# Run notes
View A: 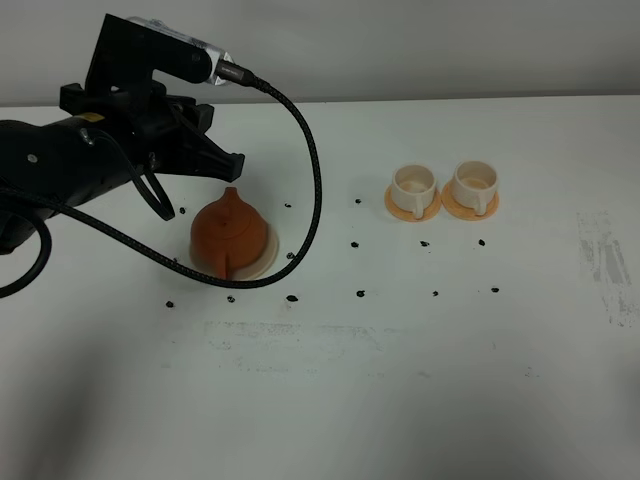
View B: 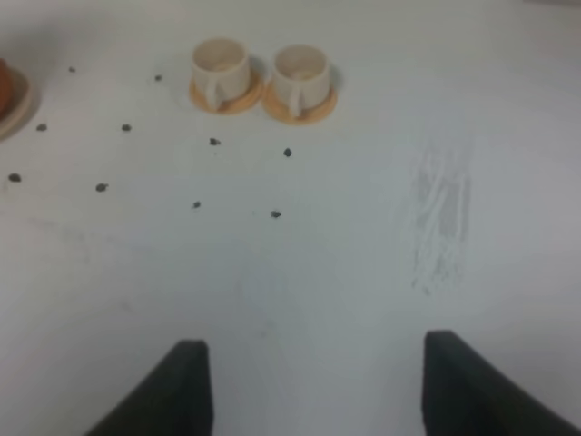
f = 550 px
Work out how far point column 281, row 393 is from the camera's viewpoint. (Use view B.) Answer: It's about 38.7 centimeters away.
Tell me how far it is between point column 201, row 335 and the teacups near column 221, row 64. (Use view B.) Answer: Around 27.8 centimeters.
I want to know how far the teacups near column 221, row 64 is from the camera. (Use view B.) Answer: Maybe 54.9 centimeters.
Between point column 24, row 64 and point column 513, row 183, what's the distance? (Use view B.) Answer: I get 50.6 centimeters.
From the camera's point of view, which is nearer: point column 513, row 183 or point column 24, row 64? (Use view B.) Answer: Point column 513, row 183 is in front.
